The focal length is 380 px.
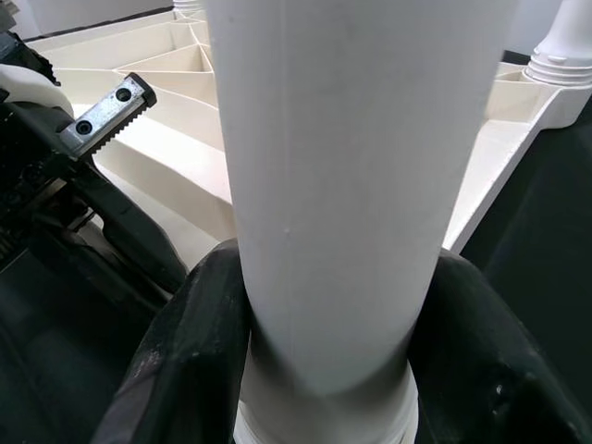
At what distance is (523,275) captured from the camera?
0.185 m

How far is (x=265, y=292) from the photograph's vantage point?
61 mm

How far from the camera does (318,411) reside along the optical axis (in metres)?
0.070

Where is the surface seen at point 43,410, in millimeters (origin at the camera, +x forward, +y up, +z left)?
(138, -71, 92)

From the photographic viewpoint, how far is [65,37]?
395mm

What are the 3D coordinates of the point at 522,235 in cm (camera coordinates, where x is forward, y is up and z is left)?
(20.9, -1.0, -12.9)

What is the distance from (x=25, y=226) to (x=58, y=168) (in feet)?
0.081

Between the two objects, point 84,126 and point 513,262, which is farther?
point 513,262

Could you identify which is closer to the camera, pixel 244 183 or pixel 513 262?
pixel 244 183

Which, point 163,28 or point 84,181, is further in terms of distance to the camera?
point 163,28

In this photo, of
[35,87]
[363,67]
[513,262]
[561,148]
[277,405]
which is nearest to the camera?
[363,67]

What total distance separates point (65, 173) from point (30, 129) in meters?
0.017

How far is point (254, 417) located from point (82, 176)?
106 millimetres

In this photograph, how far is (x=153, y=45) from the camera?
446 mm

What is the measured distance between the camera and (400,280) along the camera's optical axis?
0.186 feet

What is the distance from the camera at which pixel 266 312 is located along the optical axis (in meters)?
0.063

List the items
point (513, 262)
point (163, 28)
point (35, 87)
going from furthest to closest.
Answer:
point (163, 28), point (513, 262), point (35, 87)

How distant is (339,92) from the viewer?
4.7 cm

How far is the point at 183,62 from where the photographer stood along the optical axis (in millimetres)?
378

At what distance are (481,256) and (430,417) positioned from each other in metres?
0.152

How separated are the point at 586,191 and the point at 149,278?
26.8cm

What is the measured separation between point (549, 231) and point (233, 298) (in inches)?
8.47

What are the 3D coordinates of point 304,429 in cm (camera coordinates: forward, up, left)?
(7.4, -4.2, -0.2)
